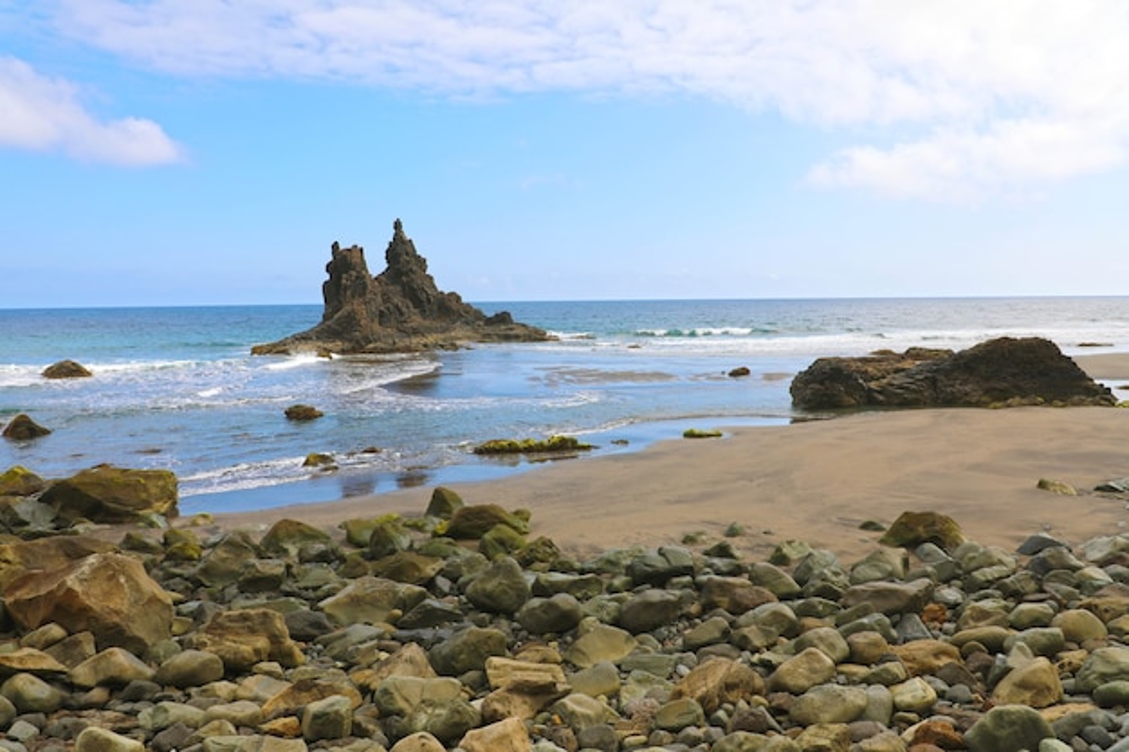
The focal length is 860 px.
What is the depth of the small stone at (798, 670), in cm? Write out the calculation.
Edge pixels: (769, 686), (831, 659)
Real span ≈ 36.4 cm
Span in the image = √((831 − 769)² + (686 − 659)²) = 68 px
Distance from the camera = focal length × real span / span in the image = 860 × 36.4 / 68 = 460.4 cm
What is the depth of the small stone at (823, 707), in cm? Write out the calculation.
Edge pixels: (789, 707), (867, 701)
Real span ≈ 38.0 cm
Span in the image = √((867 − 789)² + (707 − 701)²) = 78 px
Distance from the camera = focal length × real span / span in the image = 860 × 38.0 / 78 = 419.0 cm
